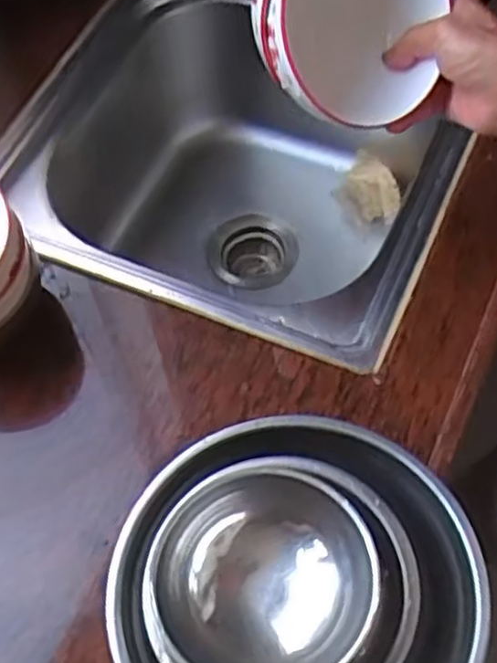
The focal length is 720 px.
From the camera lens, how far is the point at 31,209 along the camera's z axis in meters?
0.709

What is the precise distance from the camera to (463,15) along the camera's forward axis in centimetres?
47.1

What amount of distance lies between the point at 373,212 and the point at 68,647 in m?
0.630

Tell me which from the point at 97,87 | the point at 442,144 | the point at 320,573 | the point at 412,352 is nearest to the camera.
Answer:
the point at 320,573

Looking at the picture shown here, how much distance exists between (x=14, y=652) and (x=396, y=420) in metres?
0.324

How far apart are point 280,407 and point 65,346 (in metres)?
0.187

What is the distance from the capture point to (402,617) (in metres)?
0.394

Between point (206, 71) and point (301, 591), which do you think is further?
point (206, 71)

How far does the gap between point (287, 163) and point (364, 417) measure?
0.520m

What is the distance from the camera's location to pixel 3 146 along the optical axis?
0.731 m

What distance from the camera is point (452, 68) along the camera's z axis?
0.468m

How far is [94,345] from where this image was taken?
1.965ft

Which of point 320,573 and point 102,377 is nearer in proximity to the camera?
point 320,573

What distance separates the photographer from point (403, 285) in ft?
2.086

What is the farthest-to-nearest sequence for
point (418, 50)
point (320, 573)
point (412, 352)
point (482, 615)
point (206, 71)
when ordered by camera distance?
1. point (206, 71)
2. point (412, 352)
3. point (418, 50)
4. point (482, 615)
5. point (320, 573)

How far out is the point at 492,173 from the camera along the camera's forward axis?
2.223ft

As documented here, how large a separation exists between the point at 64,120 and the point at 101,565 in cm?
48.6

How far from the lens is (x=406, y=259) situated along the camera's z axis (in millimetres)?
653

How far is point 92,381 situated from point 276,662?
0.964ft

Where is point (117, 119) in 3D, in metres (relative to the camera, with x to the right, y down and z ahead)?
(-0.151, -0.240, 0.864)

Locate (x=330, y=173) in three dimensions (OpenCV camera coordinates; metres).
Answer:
(0.110, -0.207, 1.000)

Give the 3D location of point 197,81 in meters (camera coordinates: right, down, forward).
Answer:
(-0.062, -0.302, 0.926)

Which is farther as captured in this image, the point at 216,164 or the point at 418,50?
the point at 216,164
